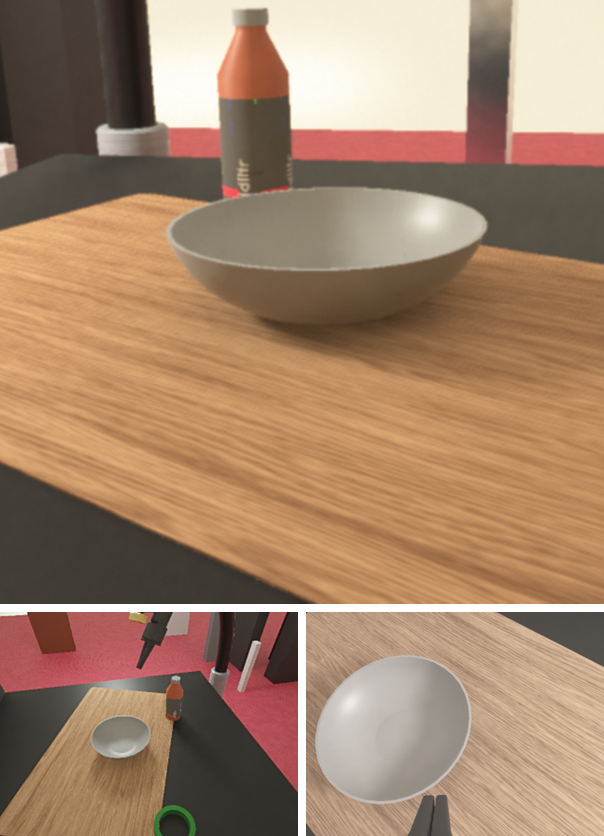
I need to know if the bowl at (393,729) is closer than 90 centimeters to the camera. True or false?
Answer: True.
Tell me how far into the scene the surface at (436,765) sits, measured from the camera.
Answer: ~34 centimeters.
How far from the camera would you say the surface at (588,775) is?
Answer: ~33 centimeters.
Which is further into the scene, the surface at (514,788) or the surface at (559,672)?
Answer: The surface at (559,672).
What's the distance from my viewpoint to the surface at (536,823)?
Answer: ~31 centimeters.
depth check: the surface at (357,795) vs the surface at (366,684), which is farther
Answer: The surface at (366,684).
